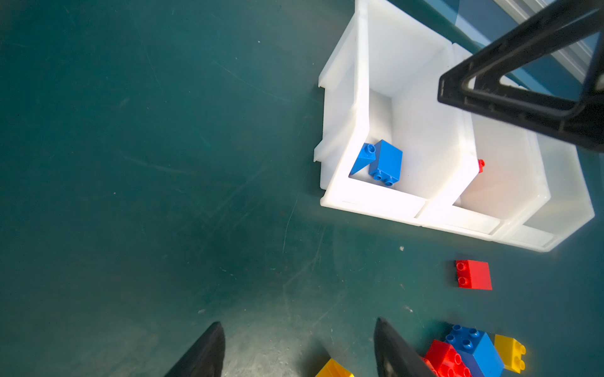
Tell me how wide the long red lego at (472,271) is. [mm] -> 42
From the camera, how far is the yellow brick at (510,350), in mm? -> 248
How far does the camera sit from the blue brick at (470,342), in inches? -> 8.6
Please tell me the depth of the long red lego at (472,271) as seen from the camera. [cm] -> 25.3
